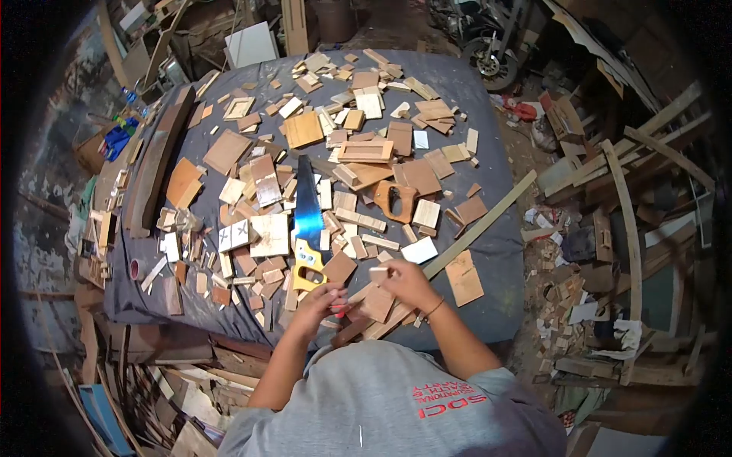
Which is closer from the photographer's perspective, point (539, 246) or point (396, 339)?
point (396, 339)

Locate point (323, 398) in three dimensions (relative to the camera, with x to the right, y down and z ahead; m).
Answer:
(-0.061, 0.204, 0.235)

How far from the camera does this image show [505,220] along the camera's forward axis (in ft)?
2.164

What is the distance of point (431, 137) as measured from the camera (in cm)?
71.9

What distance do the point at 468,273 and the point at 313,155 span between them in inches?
23.26

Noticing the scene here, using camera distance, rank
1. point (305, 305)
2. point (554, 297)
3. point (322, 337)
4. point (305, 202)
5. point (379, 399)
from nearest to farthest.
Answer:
point (379, 399) → point (305, 305) → point (322, 337) → point (305, 202) → point (554, 297)

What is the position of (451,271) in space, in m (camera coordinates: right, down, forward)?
(0.219, 0.103, 0.625)

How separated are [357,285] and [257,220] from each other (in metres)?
0.334

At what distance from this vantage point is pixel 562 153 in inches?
55.70

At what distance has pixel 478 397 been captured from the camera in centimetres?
20.6

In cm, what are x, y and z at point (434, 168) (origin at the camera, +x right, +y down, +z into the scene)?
(18.7, -20.1, 68.4)

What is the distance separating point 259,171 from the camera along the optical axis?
138.2 centimetres

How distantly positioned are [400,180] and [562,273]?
1559mm

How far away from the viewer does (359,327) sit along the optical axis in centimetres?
56.7

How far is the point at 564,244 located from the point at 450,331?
159.5 centimetres

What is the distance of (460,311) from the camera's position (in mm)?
614

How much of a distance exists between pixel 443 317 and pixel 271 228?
491mm

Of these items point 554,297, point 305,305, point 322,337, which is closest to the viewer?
point 305,305

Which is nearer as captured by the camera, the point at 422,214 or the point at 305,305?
the point at 305,305

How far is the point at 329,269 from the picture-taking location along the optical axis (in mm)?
591

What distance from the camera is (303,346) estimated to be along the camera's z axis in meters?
0.393

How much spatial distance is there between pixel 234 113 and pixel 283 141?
320mm

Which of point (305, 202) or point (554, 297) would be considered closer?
point (305, 202)
